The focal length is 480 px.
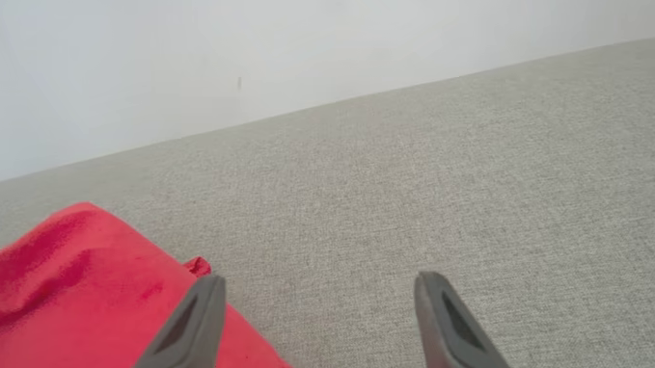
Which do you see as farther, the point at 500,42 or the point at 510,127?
the point at 500,42

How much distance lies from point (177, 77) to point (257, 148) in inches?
11.68

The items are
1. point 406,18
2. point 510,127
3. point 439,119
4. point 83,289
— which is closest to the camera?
point 83,289

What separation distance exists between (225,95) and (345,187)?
39.1 cm

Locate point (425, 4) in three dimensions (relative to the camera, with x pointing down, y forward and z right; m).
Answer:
(-0.207, 0.593, 0.116)

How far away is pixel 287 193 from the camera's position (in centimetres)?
31.3

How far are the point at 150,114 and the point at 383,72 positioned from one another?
1.027 ft

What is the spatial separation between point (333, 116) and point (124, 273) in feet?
0.854

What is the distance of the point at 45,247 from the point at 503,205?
222 mm

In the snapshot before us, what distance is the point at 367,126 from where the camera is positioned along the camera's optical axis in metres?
0.384

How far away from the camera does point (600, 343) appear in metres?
0.173

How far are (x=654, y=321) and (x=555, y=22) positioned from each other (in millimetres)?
507

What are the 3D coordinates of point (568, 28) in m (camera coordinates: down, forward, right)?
(-0.186, 0.598, 0.291)

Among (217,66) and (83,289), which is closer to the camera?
(83,289)

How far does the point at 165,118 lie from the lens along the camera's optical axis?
2.179 feet

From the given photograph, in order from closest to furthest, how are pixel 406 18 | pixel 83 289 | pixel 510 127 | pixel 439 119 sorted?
pixel 83 289
pixel 510 127
pixel 439 119
pixel 406 18

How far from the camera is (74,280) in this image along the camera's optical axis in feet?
0.661

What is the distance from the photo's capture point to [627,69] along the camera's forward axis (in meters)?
0.381

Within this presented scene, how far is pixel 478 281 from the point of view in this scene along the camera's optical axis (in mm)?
211

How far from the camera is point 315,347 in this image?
0.660 ft

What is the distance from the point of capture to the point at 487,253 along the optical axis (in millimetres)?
224

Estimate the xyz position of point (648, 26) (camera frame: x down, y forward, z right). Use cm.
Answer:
(-19.0, 59.3, 38.8)

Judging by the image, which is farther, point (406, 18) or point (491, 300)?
point (406, 18)
